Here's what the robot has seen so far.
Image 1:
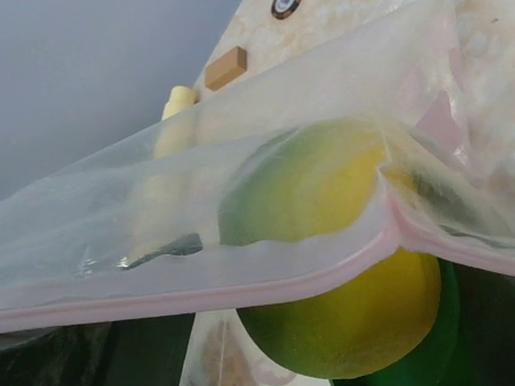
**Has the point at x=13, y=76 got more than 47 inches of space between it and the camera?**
nope

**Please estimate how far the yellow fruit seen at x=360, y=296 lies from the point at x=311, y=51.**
13.4 inches

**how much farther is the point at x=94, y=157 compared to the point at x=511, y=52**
12.9 inches

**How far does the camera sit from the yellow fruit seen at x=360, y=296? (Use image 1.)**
4.1 inches

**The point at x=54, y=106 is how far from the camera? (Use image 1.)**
21.9 inches

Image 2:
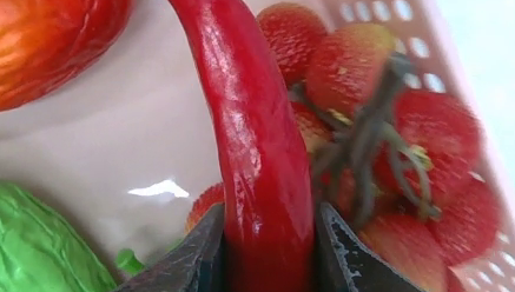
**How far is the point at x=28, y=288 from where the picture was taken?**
7.7 inches

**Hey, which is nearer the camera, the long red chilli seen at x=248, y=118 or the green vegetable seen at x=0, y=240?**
the long red chilli

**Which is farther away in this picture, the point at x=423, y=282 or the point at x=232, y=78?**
the point at x=423, y=282

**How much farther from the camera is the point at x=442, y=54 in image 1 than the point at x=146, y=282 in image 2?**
8.7 inches

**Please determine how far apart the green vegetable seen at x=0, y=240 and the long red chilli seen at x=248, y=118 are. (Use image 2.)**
5.1 inches

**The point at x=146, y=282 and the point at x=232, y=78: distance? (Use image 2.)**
1.9 inches

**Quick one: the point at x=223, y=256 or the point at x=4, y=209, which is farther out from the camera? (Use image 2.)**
the point at x=4, y=209

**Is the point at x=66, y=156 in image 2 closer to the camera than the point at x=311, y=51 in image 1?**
yep

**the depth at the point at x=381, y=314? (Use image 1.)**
4.2 inches

